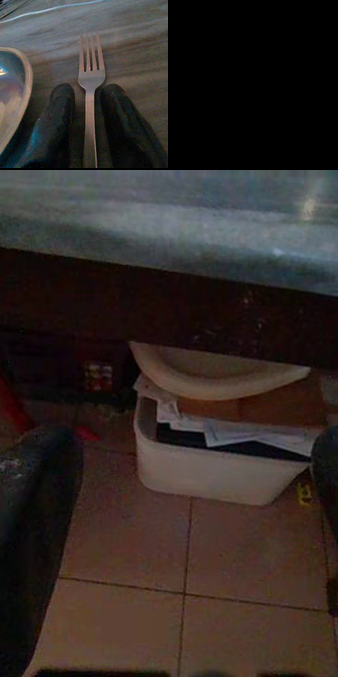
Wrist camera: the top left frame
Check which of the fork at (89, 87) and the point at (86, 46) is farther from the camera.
point at (86, 46)
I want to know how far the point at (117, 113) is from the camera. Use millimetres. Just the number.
74
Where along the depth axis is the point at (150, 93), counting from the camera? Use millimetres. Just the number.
92
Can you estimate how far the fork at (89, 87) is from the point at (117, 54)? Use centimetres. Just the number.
4
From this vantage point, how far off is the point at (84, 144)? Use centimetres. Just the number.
8
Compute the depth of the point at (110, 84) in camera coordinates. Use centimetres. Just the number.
11
